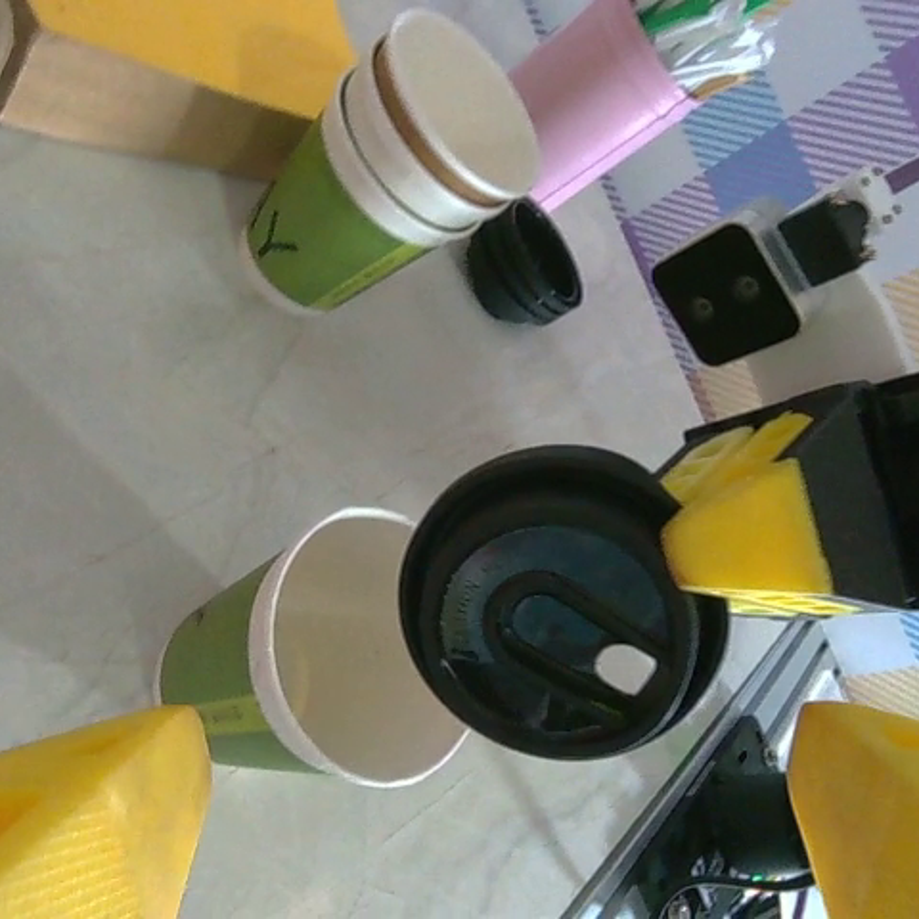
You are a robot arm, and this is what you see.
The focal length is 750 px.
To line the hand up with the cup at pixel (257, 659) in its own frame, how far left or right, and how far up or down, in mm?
left 67 millimetres, down 71 millimetres
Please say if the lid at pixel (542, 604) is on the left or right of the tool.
right
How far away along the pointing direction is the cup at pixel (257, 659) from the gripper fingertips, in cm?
9.8 centimetres
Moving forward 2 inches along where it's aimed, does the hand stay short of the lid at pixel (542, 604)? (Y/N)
Y
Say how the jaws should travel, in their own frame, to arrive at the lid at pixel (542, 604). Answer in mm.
right 13 millimetres, down 46 millimetres, forward 90 millimetres
